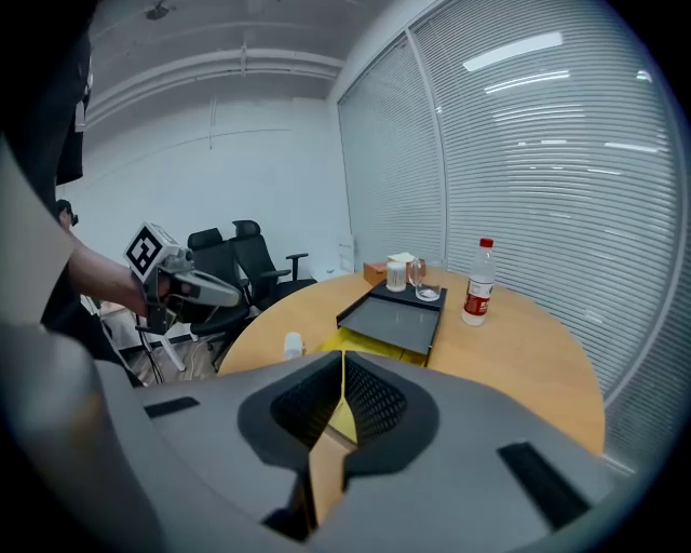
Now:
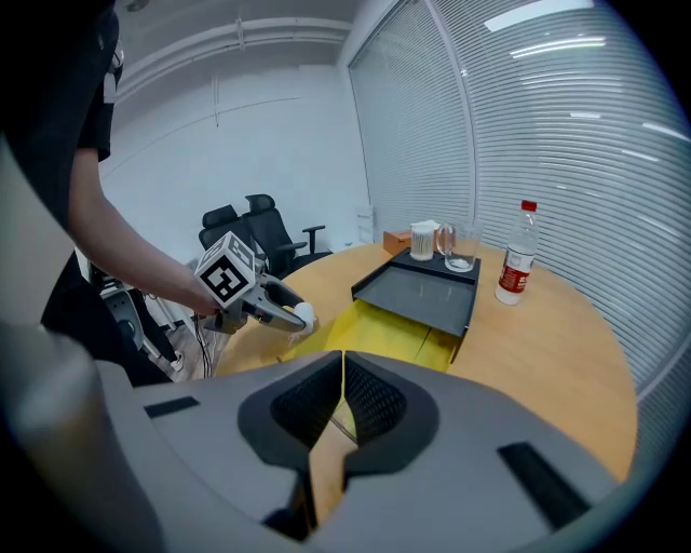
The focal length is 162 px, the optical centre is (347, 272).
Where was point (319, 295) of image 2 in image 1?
[305, 323]
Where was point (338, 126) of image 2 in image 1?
[323, 159]
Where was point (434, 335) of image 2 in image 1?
[407, 355]
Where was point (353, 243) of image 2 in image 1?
[335, 271]
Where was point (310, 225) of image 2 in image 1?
[293, 252]
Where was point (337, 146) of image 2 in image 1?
[322, 178]
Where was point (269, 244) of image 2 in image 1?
[253, 270]
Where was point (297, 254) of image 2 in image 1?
[280, 280]
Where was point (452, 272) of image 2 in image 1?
[422, 301]
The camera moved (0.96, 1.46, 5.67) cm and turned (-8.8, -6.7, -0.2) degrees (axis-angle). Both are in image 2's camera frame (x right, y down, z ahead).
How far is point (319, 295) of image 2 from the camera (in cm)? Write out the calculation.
Match in image 1: (305, 323)
Lens distortion: small
With the camera's turn undone = (305, 323) rotated by (8.8, 6.7, 0.2) degrees = (326, 296)
Parallax in x = 326 - 319 = 7 px, too small to triangulate
Depth ~ 44.7 cm
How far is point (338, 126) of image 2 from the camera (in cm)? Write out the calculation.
Match in image 1: (323, 159)
Lens distortion: too large to triangulate
Depth ~ 138.1 cm
